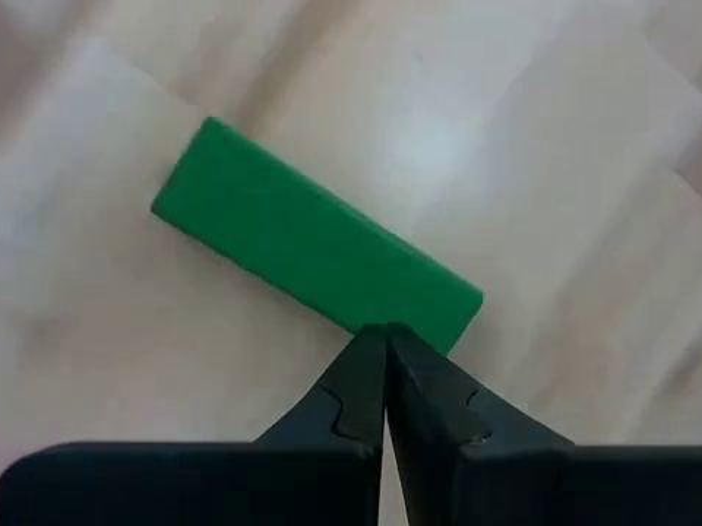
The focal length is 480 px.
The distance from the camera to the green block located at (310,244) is 0.097 m.
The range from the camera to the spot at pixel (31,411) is 0.105 m.
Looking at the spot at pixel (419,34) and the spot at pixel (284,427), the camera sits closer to the spot at pixel (284,427).
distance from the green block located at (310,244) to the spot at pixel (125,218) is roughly 0.042 m
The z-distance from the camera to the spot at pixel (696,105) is 0.121 m.
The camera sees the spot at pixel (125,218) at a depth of 0.103 m.
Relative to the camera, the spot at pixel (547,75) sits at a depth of 0.114 m.
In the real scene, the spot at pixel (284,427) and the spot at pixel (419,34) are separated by 0.090 m, point to point.
